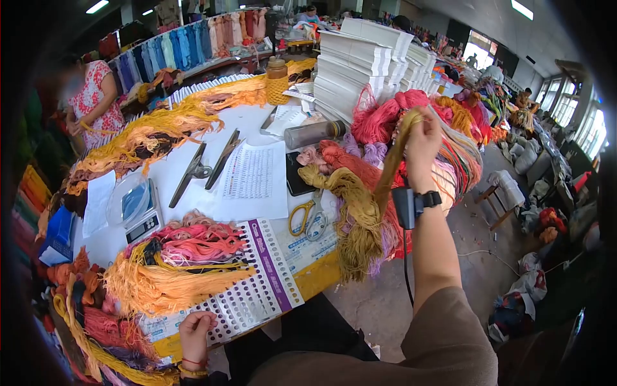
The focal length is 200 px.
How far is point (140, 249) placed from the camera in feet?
1.16

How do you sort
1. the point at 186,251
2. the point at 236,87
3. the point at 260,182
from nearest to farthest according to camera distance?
1. the point at 186,251
2. the point at 260,182
3. the point at 236,87

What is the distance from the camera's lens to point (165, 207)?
490 millimetres

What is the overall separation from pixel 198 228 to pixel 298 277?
0.926 ft

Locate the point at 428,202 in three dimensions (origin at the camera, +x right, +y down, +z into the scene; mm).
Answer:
(195, 12, 289)

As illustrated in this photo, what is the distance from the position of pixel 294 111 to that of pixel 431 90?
0.70m

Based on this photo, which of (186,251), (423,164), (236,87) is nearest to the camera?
(423,164)

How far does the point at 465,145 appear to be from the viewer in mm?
588

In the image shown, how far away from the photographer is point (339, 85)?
613 millimetres

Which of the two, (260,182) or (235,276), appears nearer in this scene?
(235,276)

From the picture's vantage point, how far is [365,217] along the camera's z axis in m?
0.42

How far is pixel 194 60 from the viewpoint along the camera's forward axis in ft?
5.40

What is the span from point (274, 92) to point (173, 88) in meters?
1.68

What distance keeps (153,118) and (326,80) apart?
2.440ft

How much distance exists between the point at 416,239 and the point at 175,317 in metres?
0.56

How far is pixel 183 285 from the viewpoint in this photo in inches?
13.83

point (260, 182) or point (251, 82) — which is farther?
point (251, 82)

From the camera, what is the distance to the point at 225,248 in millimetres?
429

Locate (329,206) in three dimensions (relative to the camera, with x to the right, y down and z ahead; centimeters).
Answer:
(4.9, 3.0, 54.1)

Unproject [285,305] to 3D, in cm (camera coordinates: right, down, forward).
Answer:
(-5.6, 23.8, 37.9)

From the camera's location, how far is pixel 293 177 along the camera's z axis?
1.948ft

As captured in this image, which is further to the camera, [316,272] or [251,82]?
[251,82]

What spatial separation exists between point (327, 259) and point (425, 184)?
0.28m
